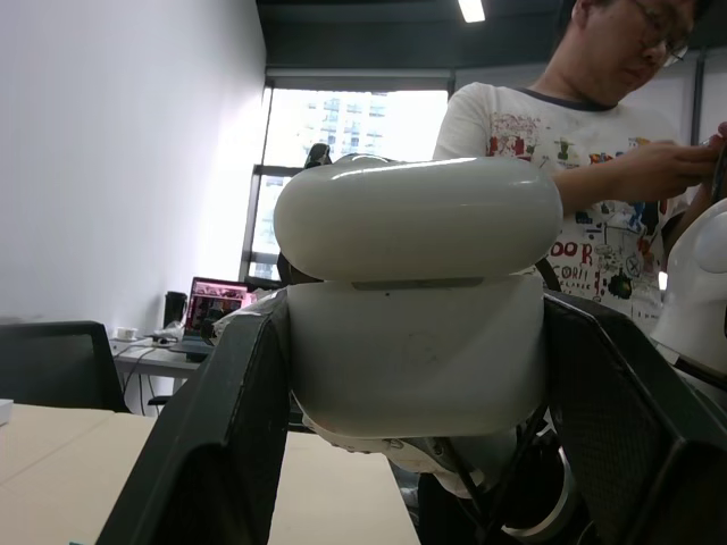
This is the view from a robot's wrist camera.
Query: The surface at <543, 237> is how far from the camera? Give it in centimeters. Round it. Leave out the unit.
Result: 8
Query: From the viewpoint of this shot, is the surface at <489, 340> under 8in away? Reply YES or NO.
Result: YES
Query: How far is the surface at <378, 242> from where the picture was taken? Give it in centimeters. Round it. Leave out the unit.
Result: 8
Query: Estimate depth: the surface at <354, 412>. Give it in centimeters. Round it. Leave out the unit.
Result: 9
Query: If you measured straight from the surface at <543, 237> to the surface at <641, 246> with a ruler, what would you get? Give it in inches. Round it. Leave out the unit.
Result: 31
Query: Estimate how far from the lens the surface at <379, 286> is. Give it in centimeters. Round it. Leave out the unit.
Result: 9
